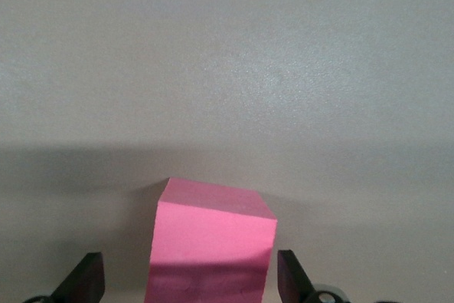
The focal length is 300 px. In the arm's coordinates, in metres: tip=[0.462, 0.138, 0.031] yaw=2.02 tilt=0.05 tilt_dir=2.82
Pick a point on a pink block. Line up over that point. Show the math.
Pink block: pixel (214, 230)
Where the gripper would land: (191, 255)
Gap right in the picture ≈ 0.011 m
Gap up in the picture ≈ 0.023 m
Picture right, in the arm's axes = (cos(yaw), sin(yaw)) = (cos(2.02), sin(2.02)) = (-0.434, 0.901)
Picture up, in the arm's axes = (-sin(yaw), cos(yaw)) = (-0.901, -0.434)
Move = gap right × picture right + gap up × picture up = 0.011 × (-0.434, 0.901) + 0.023 × (-0.901, -0.434) = (-0.025, 0.000) m
Goal = tip + move = (0.462, 0.138) + (-0.025, 0.000) = (0.437, 0.138) m
Distance to move = √((-0.025)² + 0.000²) = 0.025 m
Already lined up (within 0.02 m)? 0.025 ≥ 0.02, so no
